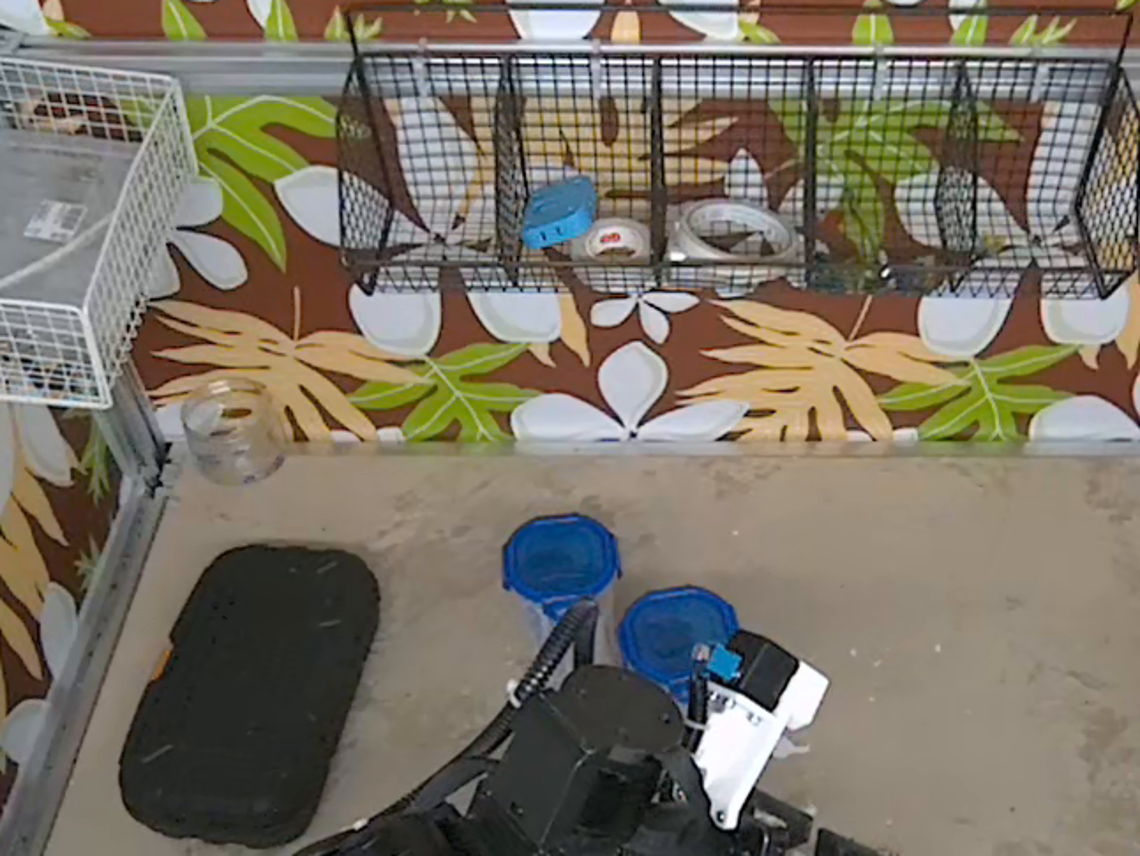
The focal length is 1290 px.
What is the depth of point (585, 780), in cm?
53.3
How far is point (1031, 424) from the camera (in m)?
1.258
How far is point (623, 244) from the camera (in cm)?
98.7
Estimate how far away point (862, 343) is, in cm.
118.2
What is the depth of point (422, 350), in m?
1.192
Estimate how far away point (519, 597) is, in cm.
94.7
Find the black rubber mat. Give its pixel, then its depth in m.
(235, 728), 0.964 m
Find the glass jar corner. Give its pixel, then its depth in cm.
(239, 433), 124.3 cm
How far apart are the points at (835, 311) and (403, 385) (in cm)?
41.4
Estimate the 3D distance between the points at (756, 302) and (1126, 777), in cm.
50.8
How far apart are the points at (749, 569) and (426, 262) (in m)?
0.385
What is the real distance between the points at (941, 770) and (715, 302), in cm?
45.2
